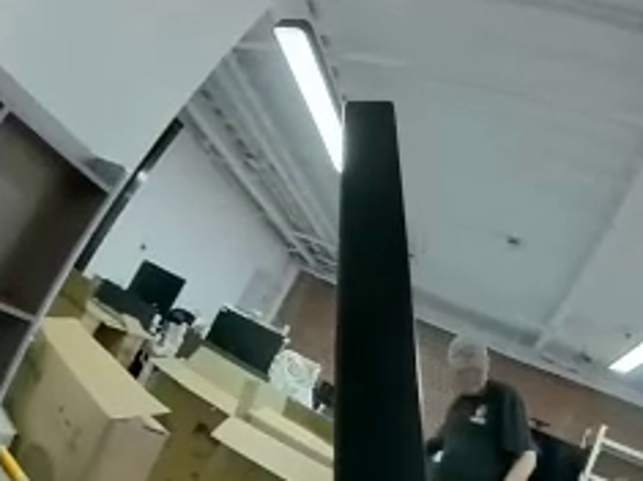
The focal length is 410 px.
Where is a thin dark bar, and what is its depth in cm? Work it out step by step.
Location: (370, 394)
Edges: (335, 465), (422, 462)
Size in pixels = sqrt((422 - 335)**2 + (465 - 462)**2) = 87 px
Actual size ~ 1.7 cm
Depth = focal length * actual size / size in pixels = 410 * 1.7 / 87 = 8.0 cm
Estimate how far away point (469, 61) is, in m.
1.983
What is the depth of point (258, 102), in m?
2.959
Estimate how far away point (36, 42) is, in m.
0.546
